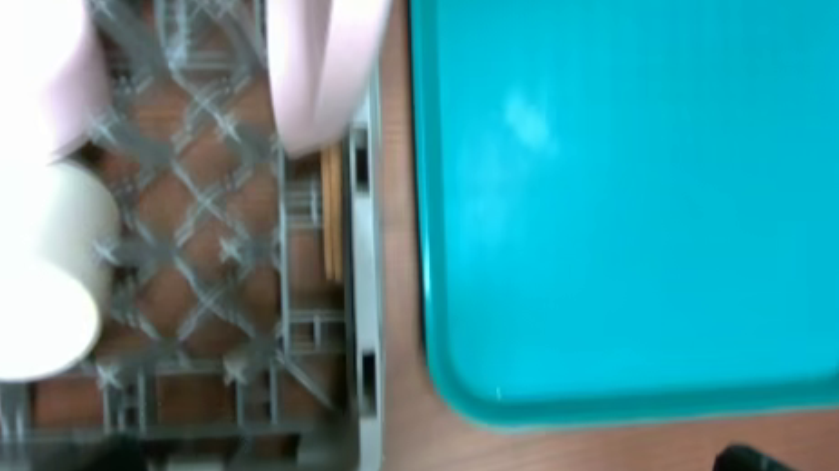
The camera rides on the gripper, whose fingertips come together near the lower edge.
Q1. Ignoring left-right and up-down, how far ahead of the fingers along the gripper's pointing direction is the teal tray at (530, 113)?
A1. 11.3 inches

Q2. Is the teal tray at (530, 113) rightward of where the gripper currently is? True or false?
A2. True

